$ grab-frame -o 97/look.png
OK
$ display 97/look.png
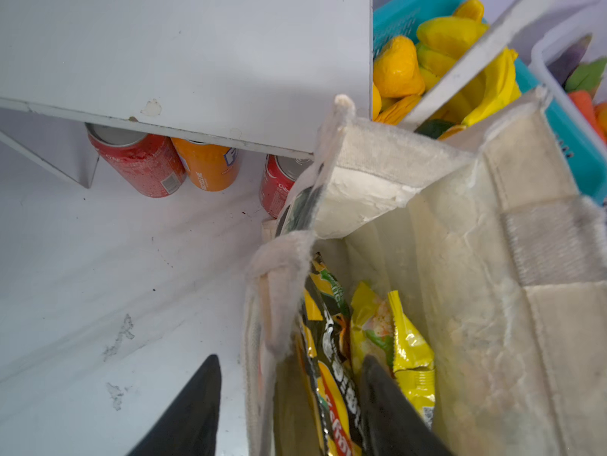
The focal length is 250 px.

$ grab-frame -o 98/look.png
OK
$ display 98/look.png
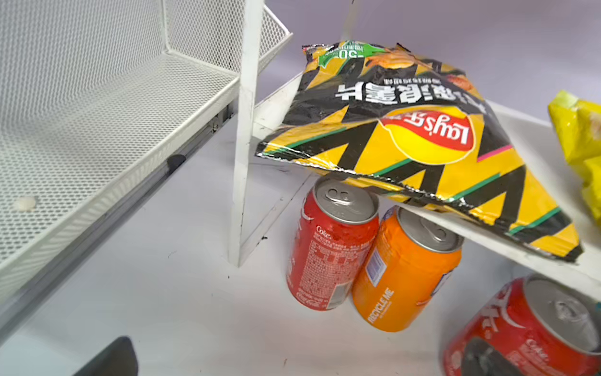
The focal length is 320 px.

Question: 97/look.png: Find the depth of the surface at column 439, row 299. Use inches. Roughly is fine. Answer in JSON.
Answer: {"result_in": 7}

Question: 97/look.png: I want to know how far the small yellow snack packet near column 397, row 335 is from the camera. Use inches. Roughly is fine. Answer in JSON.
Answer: {"result_in": 7}

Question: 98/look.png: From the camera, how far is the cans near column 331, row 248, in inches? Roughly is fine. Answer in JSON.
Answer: {"result_in": 10}

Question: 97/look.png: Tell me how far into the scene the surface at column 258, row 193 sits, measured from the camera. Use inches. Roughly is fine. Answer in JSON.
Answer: {"result_in": 13}

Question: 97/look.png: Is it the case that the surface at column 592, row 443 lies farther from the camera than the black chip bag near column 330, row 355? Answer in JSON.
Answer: {"result": false}

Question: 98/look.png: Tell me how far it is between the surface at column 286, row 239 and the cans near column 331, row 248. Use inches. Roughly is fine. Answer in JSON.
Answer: {"result_in": 5}

